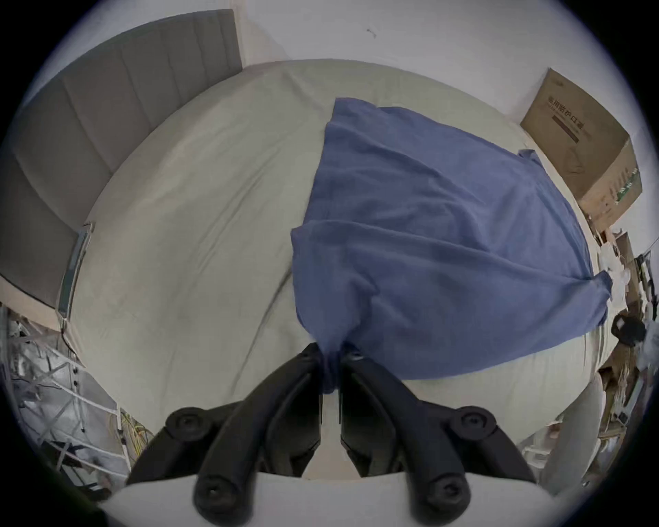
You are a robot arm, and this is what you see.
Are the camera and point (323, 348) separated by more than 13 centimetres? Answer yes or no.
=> no
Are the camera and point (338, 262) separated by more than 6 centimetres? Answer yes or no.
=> yes
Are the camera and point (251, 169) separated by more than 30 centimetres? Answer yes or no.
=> no
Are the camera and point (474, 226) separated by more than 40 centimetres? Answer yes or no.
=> no
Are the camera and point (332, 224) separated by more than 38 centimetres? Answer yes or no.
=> no
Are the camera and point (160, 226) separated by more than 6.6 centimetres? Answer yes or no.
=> yes
